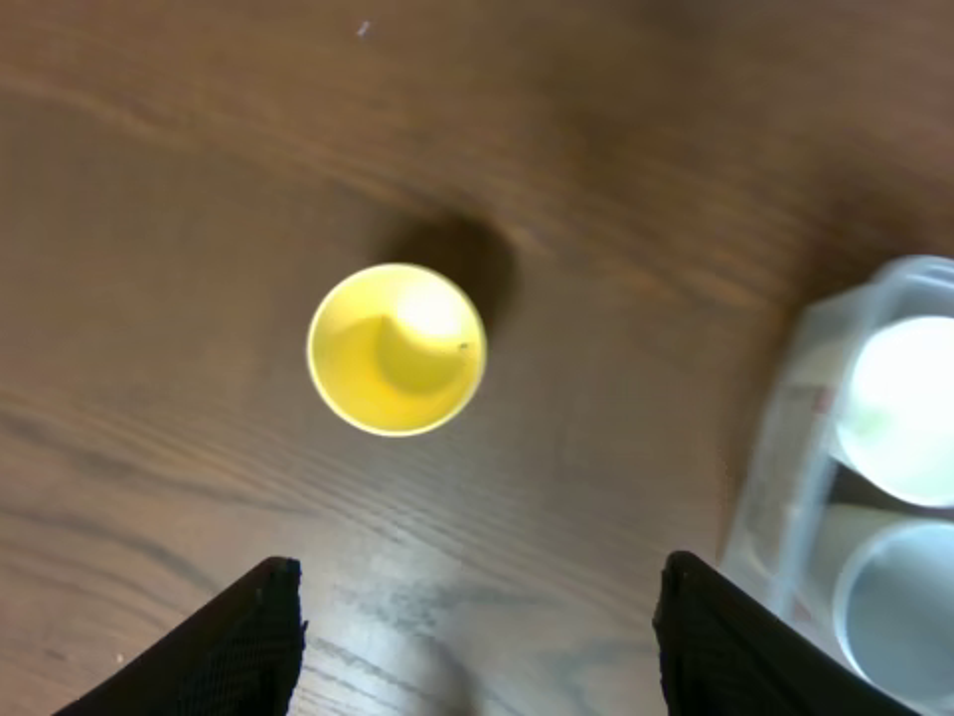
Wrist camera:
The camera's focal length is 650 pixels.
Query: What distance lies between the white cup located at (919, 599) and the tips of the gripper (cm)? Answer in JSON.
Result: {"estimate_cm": 28.7}
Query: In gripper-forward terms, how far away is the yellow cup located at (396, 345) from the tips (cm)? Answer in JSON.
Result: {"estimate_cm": 26.2}
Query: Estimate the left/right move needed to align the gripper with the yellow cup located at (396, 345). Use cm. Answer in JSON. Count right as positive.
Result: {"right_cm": -3.9}
